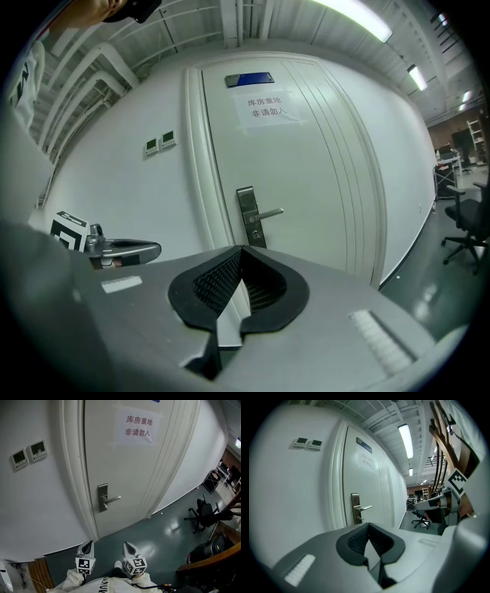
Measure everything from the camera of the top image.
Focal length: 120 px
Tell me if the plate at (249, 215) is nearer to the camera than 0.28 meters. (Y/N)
N
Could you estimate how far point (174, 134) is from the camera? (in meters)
Around 0.490 meters.
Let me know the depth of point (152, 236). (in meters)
Depth: 0.466 meters.
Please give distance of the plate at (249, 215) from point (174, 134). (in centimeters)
It comes to 53.2 centimeters.
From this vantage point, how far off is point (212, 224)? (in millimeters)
Roughly 457 millimeters from the viewpoint.
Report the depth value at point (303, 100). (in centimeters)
Somewhere near 50.9 centimeters.
